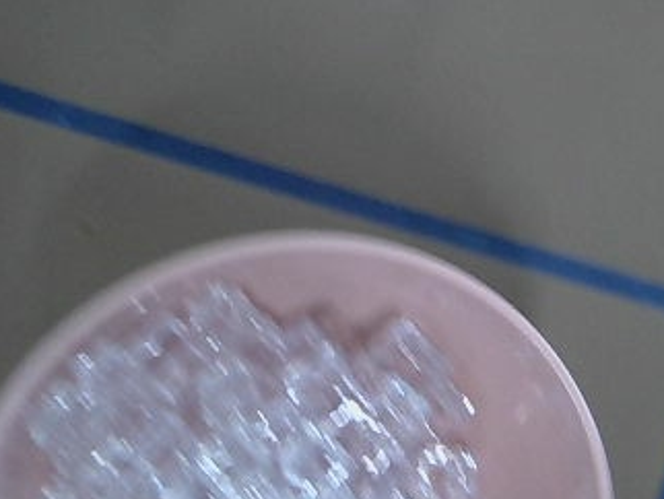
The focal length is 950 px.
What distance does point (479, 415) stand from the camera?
1.190 ft

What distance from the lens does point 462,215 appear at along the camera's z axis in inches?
15.25

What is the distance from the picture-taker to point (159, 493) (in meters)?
0.329

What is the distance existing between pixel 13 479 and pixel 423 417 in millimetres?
145

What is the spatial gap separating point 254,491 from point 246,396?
3.2 centimetres

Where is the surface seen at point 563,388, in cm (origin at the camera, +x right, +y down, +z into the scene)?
(7.3, 4.4, 30.2)

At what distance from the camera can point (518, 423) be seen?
0.343 m

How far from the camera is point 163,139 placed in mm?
363

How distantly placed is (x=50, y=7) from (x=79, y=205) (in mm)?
74

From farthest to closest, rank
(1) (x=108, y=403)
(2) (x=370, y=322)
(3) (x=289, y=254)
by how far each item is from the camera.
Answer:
(2) (x=370, y=322), (1) (x=108, y=403), (3) (x=289, y=254)

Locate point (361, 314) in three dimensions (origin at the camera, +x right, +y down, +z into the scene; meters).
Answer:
(0.011, 0.024, 0.353)

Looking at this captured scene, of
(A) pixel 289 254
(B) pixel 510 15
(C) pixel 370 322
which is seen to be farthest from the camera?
(B) pixel 510 15

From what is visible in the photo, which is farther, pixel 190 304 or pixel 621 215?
pixel 621 215

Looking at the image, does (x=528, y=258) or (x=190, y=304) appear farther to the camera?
(x=528, y=258)

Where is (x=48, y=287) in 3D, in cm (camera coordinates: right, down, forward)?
(-10.8, 1.4, 36.2)

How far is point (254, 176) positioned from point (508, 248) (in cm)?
10.9

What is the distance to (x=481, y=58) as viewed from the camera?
0.381m

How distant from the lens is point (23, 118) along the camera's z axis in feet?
1.157

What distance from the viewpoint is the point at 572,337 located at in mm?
403

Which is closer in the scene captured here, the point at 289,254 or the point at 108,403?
the point at 289,254

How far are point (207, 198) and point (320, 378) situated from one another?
82 millimetres

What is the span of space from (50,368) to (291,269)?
8.6 cm

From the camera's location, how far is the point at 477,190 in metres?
0.387
